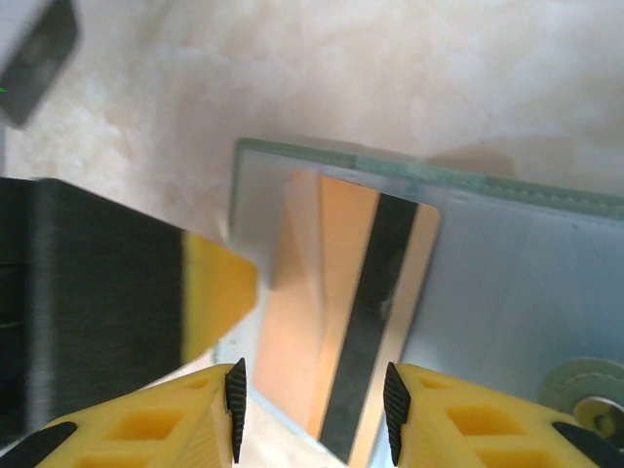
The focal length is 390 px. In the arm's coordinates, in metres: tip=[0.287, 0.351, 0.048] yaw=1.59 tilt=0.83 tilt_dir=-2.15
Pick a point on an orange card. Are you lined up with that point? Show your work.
Orange card: at (341, 253)
Where the gripper would land, going straight down: (393, 347)
Error right in the picture ≈ -0.019 m
Error up in the picture ≈ 0.029 m
Picture right, in the arm's axes = (cos(yaw), sin(yaw)) = (cos(1.59), sin(1.59)) = (-0.019, 1.000)
Picture up, in the arm's axes = (-sin(yaw), cos(yaw)) = (-1.000, -0.019)
Move = error right * picture right + error up * picture up = -0.019 * (-0.019, 1.000) + 0.029 * (-1.000, -0.019) = (-0.029, -0.020) m
Target = tip + move = (0.287, 0.351) + (-0.029, -0.020) = (0.258, 0.331) m
Length of the move = sqrt((-0.029)^2 + (-0.020)^2) = 0.035 m
Lined up (within 0.02 m)? 0.035 >= 0.02, so no
